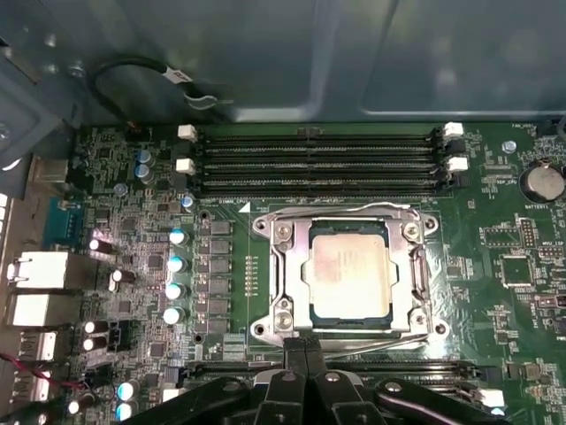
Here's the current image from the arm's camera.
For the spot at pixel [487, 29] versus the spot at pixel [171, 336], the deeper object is the spot at pixel [171, 336].
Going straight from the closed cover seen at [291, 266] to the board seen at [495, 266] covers 112 millimetres.
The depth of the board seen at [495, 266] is 189 millimetres.
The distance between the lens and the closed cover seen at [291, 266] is 185 millimetres.
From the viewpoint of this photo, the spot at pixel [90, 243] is 183 millimetres away.
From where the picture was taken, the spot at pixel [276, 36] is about 148 millimetres away.
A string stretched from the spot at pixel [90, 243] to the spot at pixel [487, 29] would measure 210 millimetres.
